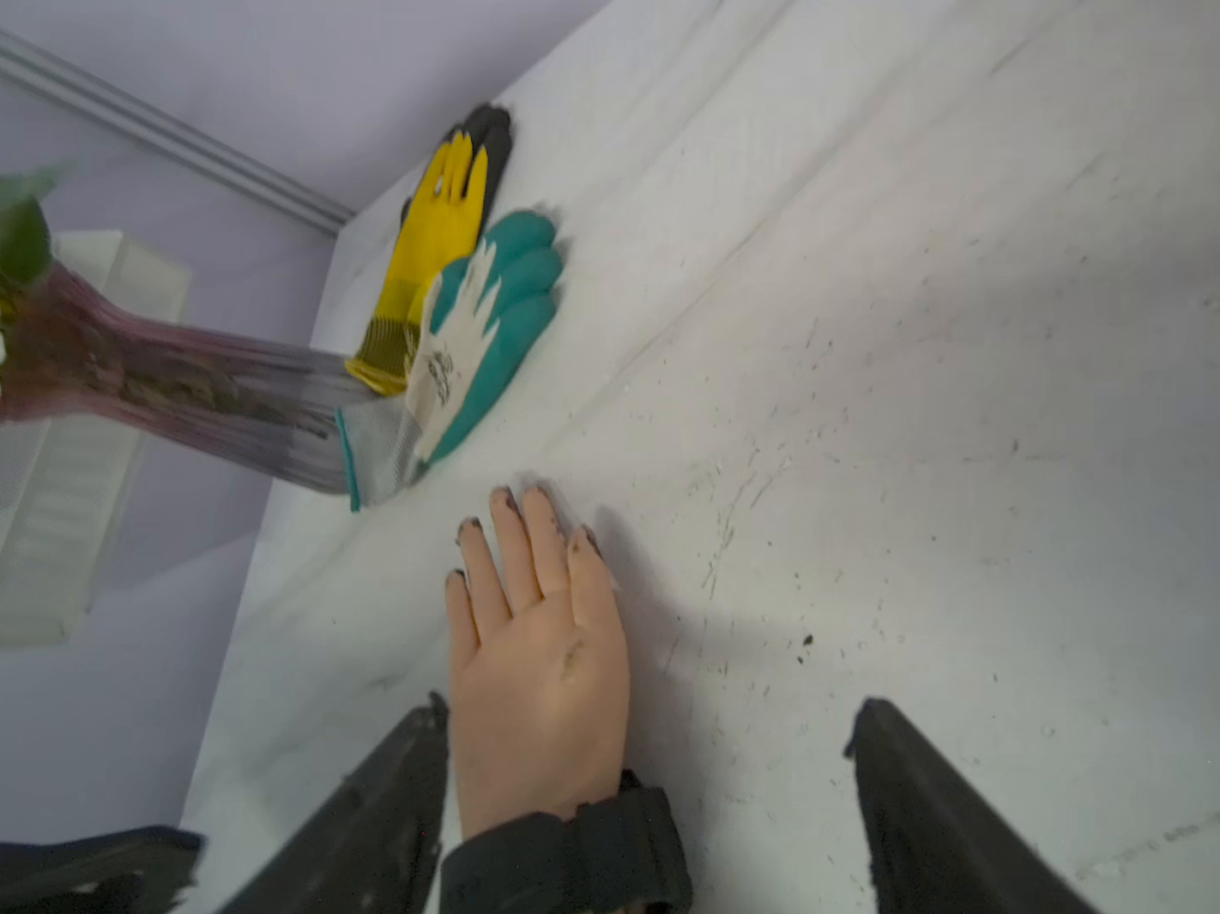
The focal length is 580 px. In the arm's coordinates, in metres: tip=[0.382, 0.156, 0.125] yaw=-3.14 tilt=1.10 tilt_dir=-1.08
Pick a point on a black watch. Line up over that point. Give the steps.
Black watch: at (543, 869)
Spot straight below the gripper: (901, 722)
Error right in the image ≈ -0.098 m
Error up in the image ≈ -0.040 m
Image right, in the arm's axes = (cos(yaw), sin(yaw)) = (cos(-3.14), sin(-3.14)) = (-1.000, -0.002)
Image up, in the arm's axes = (-sin(yaw), cos(yaw)) = (0.002, -1.000)
Move = error right * image right + error up * image up = -0.098 * (-1.000, -0.002) + (-0.040) * (0.002, -1.000) = (0.098, 0.040) m
Target = tip + move = (0.382, 0.156) + (0.098, 0.040) = (0.480, 0.196) m
Length of the move = sqrt(0.098^2 + 0.040^2) = 0.106 m
Lined up to begin with (within 0.02 m)? 0.106 >= 0.02, so no
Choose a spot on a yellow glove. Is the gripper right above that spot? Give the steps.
Yellow glove: at (445, 208)
Spot straight below the gripper: (901, 722)
Error right in the image ≈ -0.282 m
Error up in the image ≈ 0.331 m
Image right, in the arm's axes = (cos(yaw), sin(yaw)) = (cos(-3.14), sin(-3.14)) = (-1.000, -0.002)
Image up, in the arm's axes = (-sin(yaw), cos(yaw)) = (0.002, -1.000)
Move = error right * image right + error up * image up = -0.282 * (-1.000, -0.002) + 0.331 * (0.002, -1.000) = (0.283, -0.330) m
Target = tip + move = (0.382, 0.156) + (0.283, -0.330) = (0.665, -0.174) m
Length of the move = sqrt(0.283^2 + (-0.330)^2) = 0.435 m
Lined up (within 0.02 m)? 0.435 >= 0.02, so no
